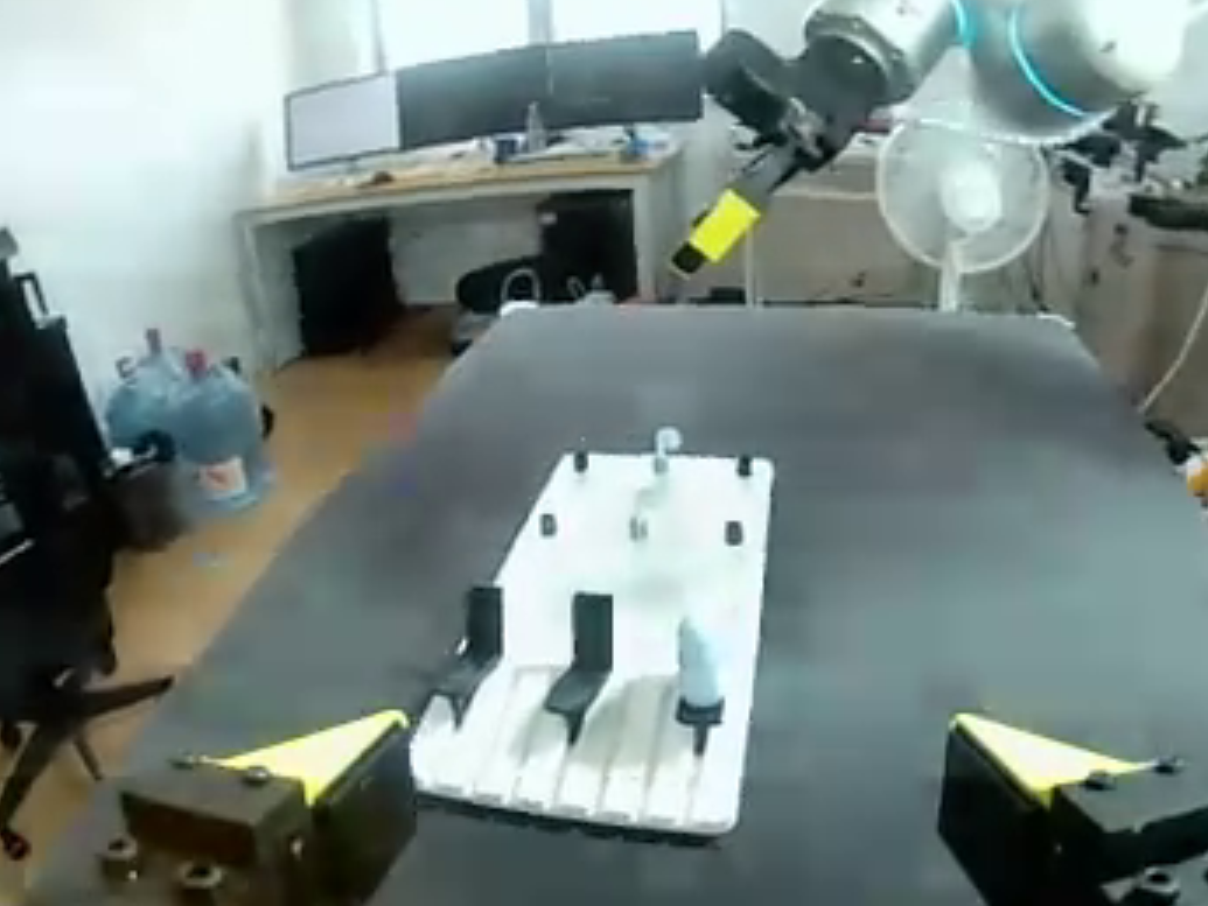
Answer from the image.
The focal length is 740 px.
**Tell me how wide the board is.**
Probably around 15.3cm.

